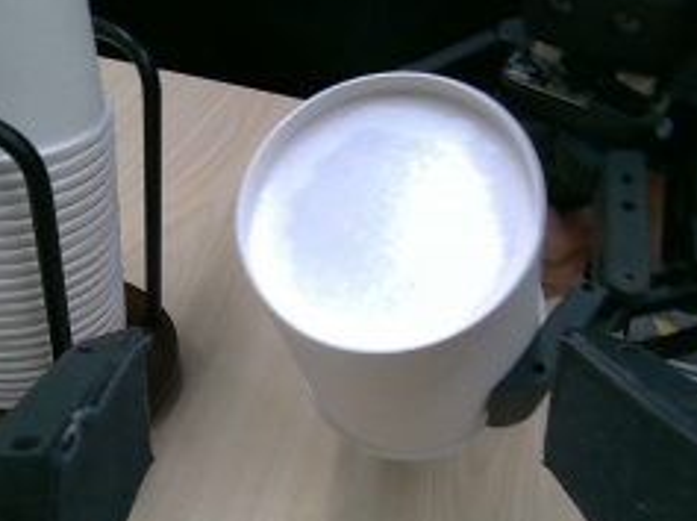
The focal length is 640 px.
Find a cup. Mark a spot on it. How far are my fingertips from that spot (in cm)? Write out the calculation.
Where the fingertips would meet: at (340, 373), depth ≈ 11.4 cm
Cup: at (392, 195), depth ≈ 11.3 cm
Ahead = object depth - fingertip depth = 11.3 - 11.4 = -0.1 cm
Right of the fingertips ≈ 0.9 cm
Down from the fingertips ≈ -3.1 cm
Total distance = sqrt(ahead^2 + right^2 + down^2) = sqrt((-0.1)^2 + 0.9^2 + (-3.1)^2) = 3.2 cm
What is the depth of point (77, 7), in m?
0.176
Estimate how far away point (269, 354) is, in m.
0.288
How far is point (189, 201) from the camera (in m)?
0.379
